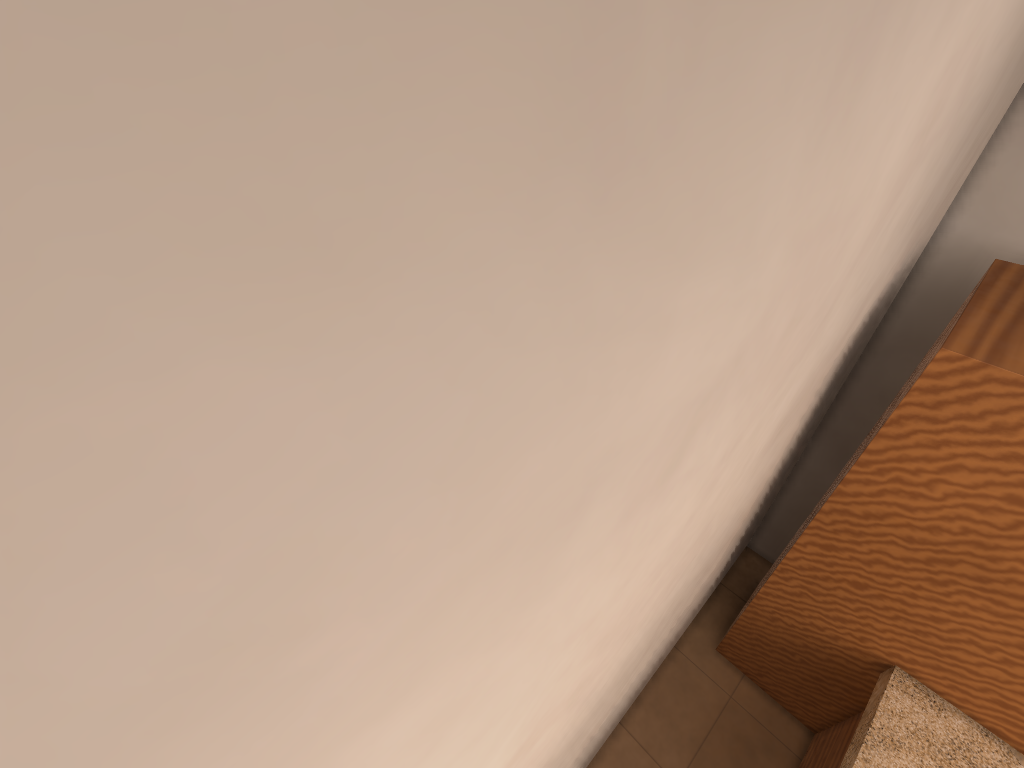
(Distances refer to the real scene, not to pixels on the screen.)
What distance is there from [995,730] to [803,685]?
652 mm

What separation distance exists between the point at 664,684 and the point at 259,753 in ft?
8.238

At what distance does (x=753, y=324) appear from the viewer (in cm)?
40.3

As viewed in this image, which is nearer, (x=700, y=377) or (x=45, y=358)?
(x=45, y=358)

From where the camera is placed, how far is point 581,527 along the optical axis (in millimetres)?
337

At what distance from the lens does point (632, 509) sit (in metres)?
0.416

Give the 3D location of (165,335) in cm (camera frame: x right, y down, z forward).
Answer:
(-7.0, -1.0, 9.1)

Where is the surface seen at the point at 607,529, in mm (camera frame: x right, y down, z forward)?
(83, 126, 389)

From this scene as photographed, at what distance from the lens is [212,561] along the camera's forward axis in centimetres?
12.5

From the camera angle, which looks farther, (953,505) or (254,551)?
(953,505)

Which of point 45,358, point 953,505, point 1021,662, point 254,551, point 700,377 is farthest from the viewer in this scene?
point 1021,662

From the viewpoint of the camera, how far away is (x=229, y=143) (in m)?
0.084

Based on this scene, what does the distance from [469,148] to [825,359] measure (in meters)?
1.035

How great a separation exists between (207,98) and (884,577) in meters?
1.768

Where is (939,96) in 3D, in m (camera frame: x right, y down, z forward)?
(0.466, -0.313, 0.490)

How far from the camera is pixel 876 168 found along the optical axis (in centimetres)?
44.6

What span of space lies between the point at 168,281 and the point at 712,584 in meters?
2.362

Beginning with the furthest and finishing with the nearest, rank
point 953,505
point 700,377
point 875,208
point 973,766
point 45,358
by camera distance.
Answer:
point 973,766 > point 953,505 > point 875,208 > point 700,377 > point 45,358

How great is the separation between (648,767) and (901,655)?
1168 mm

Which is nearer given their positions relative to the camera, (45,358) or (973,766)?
(45,358)

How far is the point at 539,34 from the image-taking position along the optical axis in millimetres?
118

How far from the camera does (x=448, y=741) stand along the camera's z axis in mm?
360

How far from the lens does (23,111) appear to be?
2.58 inches
